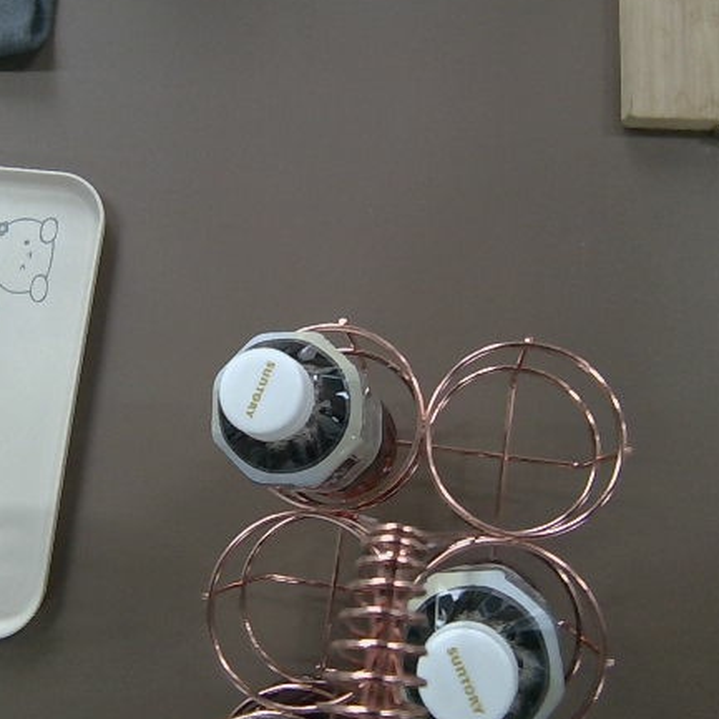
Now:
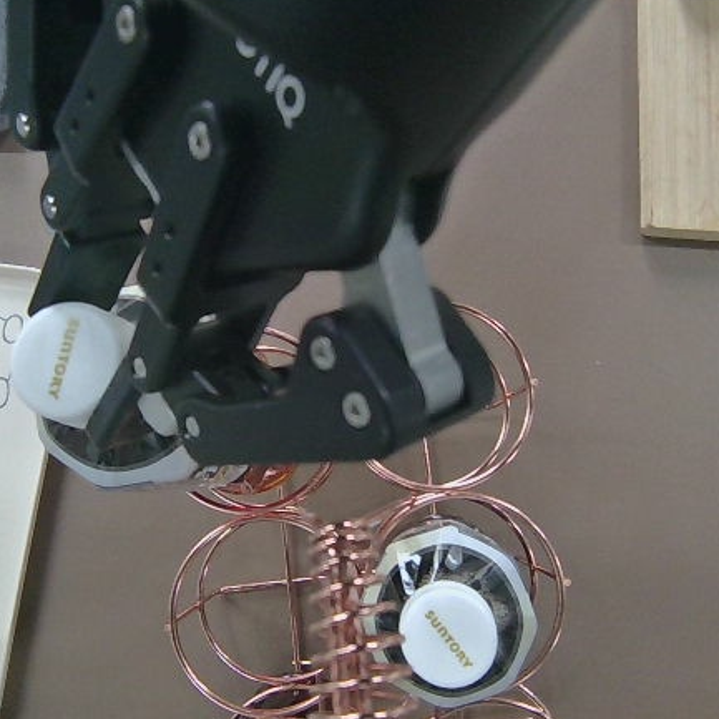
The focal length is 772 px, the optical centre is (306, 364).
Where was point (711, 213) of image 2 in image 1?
[687, 103]
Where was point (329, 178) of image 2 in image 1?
out of view
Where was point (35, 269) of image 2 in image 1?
[67, 174]
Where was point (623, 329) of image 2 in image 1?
[608, 212]
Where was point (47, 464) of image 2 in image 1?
[85, 349]
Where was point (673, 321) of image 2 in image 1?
[654, 203]
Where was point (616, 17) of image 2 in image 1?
out of view
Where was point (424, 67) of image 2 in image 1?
out of view
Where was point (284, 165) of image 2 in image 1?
out of view
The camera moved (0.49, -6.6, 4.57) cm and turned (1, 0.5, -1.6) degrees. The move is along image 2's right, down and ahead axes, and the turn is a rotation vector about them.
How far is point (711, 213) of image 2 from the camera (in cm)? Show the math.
In image 1: (687, 103)
Lens distortion: small
Without the rotation = (687, 103) rotated by (-1, -0.5, 1.6) degrees = (683, 130)
Parallax in y = 130 - 213 = -83 px
Pixels from centre = 130 - 364 = -234 px
Depth = (focal length * move down - pixels from centre * move ahead) / parallax = (772 * (-6.6) - (-234) * 4.57) / (-83) = (-5095.2 - (-1069.38)) / (-83) = -4025.82 / (-83) = 48.5 cm
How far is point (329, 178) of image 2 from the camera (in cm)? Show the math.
In image 1: out of view, so can't triangulate
Depth by eye ~ 11.3 cm
